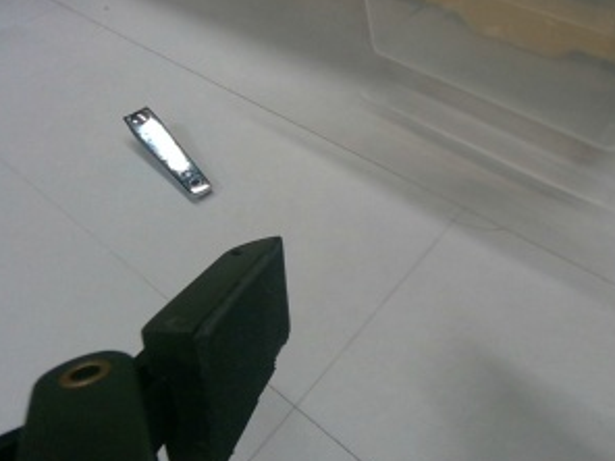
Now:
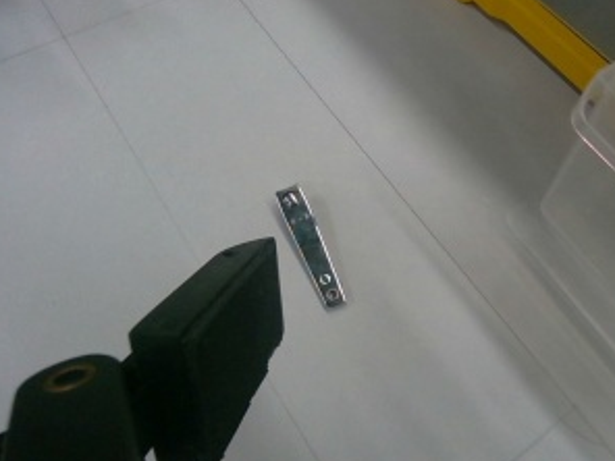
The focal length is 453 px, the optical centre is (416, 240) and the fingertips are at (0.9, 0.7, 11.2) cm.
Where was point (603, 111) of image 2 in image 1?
out of view
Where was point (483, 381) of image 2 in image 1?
[367, 214]
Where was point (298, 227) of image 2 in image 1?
[150, 140]
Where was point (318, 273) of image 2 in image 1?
[179, 173]
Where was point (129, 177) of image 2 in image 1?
out of view
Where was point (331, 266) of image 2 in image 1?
[193, 166]
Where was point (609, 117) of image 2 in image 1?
out of view
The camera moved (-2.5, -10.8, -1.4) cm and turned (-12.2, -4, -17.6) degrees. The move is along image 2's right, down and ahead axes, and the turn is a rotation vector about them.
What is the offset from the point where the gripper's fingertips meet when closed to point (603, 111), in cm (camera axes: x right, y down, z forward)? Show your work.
In image 1: out of view, so can't triangulate
Depth ≈ 11.9 cm
Right of the camera = (x - centre x) · depth / focal length = (603 - 416) · 11.9 / 453 = 4.9 cm
Down from the camera = (y - centre y) · depth / focal length = (111 - 240) · 11.9 / 453 = -3.4 cm
Offset = (right, down, depth) - fingertips = (4.9, -3.4, 11.9) - (0.9, 0.7, 11.2) = (4.0, -4.1, 0.7) cm
Would the fingertips close on that exact spot? no
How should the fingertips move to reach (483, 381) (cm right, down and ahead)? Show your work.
In image 1: (367, 214)
Lens distortion: small
With the camera's turn undone = (367, 214) rotated by (12.2, 4, 17.6) degrees = (423, 107)
Shift in y = 107 - 381 = -274 px
Pixels from centre = 107 - 240 = -133 px
Depth = (focal length · move down - pixels from centre · move ahead) / shift = (453 · (-10.8) - (-133) · (-1.4)) / (-274) = (-4892.4 - 186.2) / (-274) = -5078.6 / (-274) = 18.5 cm
Right of the camera = (x - centre x) · depth / focal length = (483 - 416) · 18.5 / 453 = 2.7 cm
Down from the camera = (y - centre y) · depth / focal length = (381 - 240) · 18.5 / 453 = 5.8 cm
Offset = (right, down, depth) - fingertips = (2.7, 5.8, 18.5) - (0.9, 0.7, 11.2) = (1.8, 5.1, 7.3) cm
Would the fingertips close on that exact spot? no
